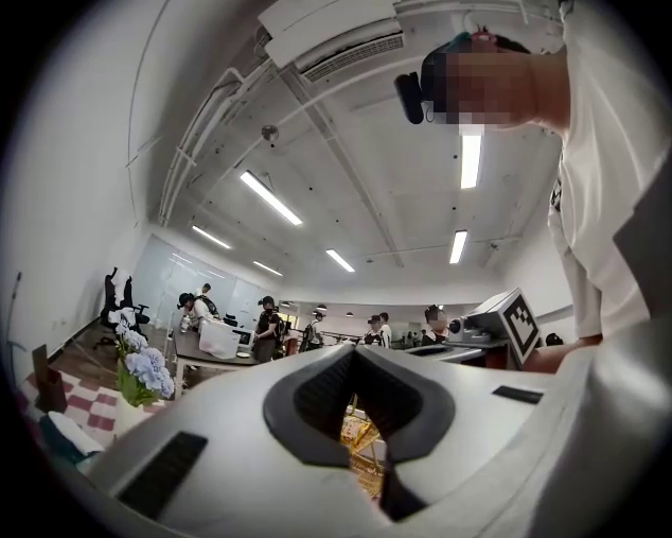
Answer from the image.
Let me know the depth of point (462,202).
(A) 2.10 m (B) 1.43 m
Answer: (A) 2.10 m
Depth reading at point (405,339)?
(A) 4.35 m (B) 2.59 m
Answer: (A) 4.35 m
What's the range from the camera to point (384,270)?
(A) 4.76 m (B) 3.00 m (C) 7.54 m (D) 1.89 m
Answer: (A) 4.76 m
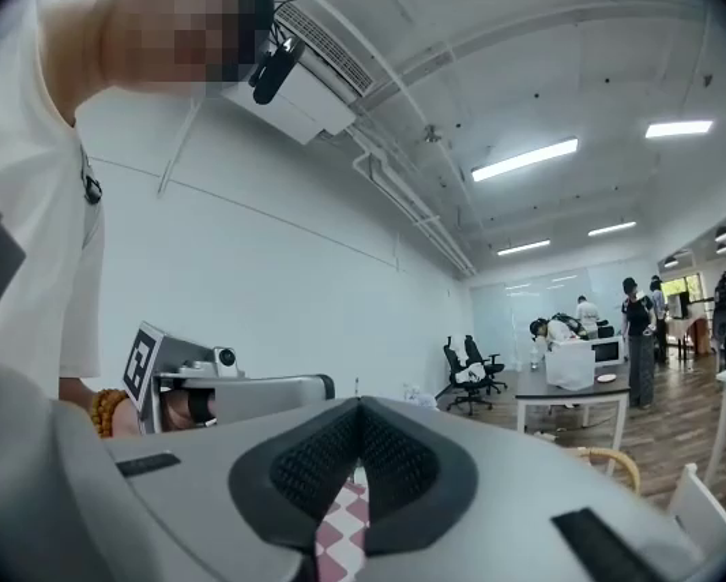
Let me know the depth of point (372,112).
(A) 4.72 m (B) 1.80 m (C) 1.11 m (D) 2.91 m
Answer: (B) 1.80 m
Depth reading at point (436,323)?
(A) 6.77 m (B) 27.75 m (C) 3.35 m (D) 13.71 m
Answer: (C) 3.35 m
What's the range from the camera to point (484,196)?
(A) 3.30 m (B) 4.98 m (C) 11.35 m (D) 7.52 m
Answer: (A) 3.30 m
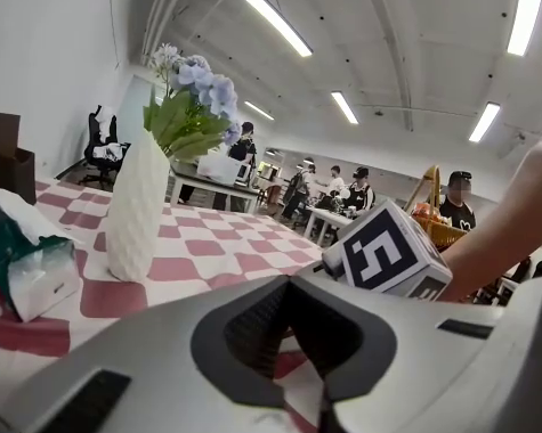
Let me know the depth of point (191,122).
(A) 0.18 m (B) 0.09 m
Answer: (A) 0.18 m
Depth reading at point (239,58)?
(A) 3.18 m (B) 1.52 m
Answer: (A) 3.18 m
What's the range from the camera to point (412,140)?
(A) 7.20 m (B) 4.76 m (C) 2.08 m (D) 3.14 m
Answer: (D) 3.14 m
